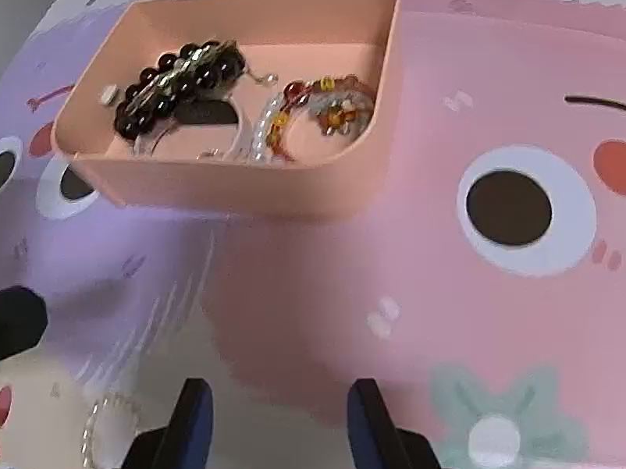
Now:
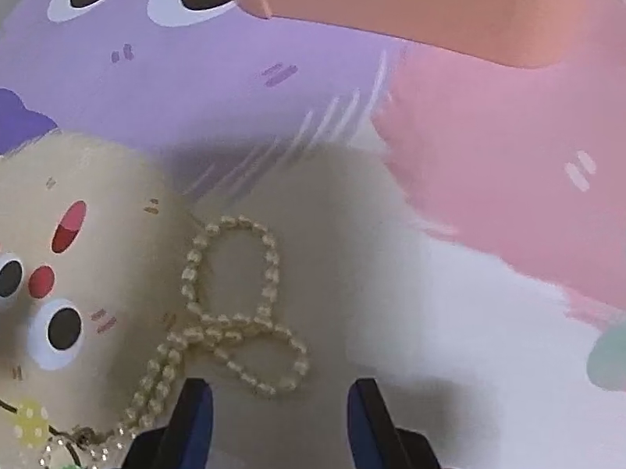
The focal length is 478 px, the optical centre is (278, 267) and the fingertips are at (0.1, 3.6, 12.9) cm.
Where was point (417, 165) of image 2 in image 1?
[238, 339]
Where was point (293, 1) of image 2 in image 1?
[137, 196]
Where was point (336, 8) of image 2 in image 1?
[170, 198]
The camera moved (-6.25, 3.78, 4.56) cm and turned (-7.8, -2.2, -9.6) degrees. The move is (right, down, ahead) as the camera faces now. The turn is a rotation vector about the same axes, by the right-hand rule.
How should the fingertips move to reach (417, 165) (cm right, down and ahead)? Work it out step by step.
Match in image 1: (238, 339)
Lens distortion: small
Without the rotation = (238, 339) rotated by (7.8, 2.2, 9.6) degrees = (251, 268)
Shift in x = 251 − 417 = -166 px
Pixels from centre = 251 − 278 = -27 px
Depth = (focal length × move right − pixels from centre × move ahead) ÷ shift = (478 × (-6.25) − (-27) × 4.56) ÷ (-166) = (-2987.5 − (-123.12)) ÷ (-166) = -2864.38 ÷ (-166) = 17.3 cm
Right of the camera ≈ 5.3 cm
Down from the camera ≈ -3.9 cm
From the fingertips = (right, down, depth) − fingertips = (5.3, -3.9, 17.3) − (0.1, 3.6, 12.9) = (5.2, -7.5, 4.4) cm
Is that point where the fingertips would close? no
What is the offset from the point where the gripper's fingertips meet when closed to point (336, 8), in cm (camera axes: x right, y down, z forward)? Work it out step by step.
Match in image 1: (170, 198)
Lens distortion: too large to triangulate
Depth by eye ≈ 18.7 cm
Right of the camera ≈ 2.6 cm
Down from the camera ≈ -11.4 cm
From the fingertips = (right, down, depth) − fingertips = (2.6, -11.4, 18.7) − (0.1, 3.6, 12.9) = (2.5, -15.0, 5.8) cm
Is that point where the fingertips would close? no
